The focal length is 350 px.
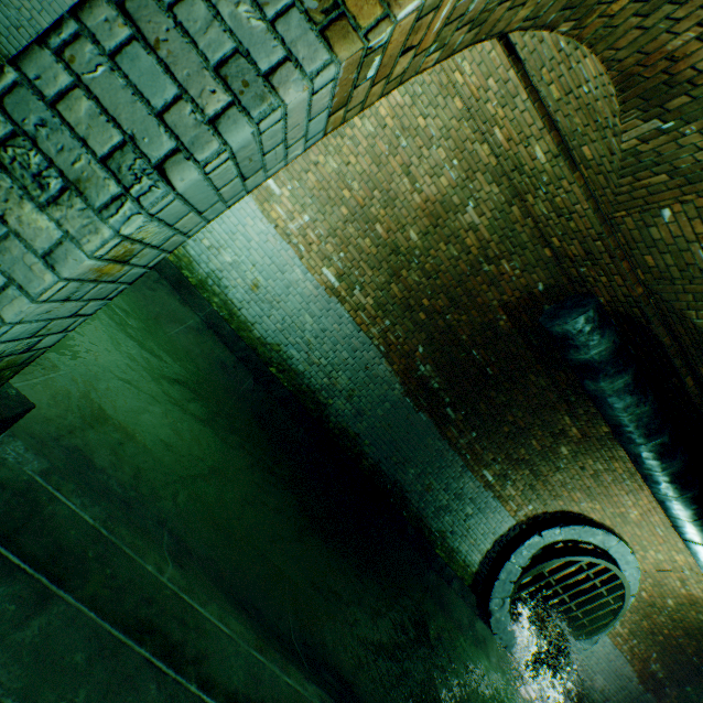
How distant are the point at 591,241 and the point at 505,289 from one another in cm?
165

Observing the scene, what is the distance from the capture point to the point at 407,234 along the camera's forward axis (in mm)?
5668

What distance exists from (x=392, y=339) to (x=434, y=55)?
504 cm

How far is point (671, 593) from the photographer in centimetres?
783

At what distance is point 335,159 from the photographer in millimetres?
5410

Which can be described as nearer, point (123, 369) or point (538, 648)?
point (123, 369)

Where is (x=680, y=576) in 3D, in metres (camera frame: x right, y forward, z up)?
(6.96, 7.46, -4.77)

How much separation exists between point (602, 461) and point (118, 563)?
7758 millimetres

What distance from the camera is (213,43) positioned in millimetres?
887

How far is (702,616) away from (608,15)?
38.6ft

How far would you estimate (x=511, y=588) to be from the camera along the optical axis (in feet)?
24.0

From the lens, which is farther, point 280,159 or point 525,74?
point 525,74

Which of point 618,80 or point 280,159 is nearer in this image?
point 280,159

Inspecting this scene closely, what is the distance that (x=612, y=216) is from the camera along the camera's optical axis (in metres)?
3.63

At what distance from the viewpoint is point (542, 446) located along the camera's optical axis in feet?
22.6

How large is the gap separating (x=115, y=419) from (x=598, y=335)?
4.82 m

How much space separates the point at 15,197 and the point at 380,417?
602cm

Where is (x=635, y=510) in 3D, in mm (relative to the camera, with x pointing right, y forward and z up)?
(5608, 6969, -3146)

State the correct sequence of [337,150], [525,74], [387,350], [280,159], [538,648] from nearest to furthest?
[280,159] < [525,74] < [337,150] < [387,350] < [538,648]

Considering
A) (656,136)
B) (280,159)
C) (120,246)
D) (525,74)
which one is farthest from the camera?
(525,74)

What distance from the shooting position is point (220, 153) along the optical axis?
36.7 inches

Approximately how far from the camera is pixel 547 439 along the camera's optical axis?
6.80 meters

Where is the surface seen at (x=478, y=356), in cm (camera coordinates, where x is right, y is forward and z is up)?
(229, 634, -9)
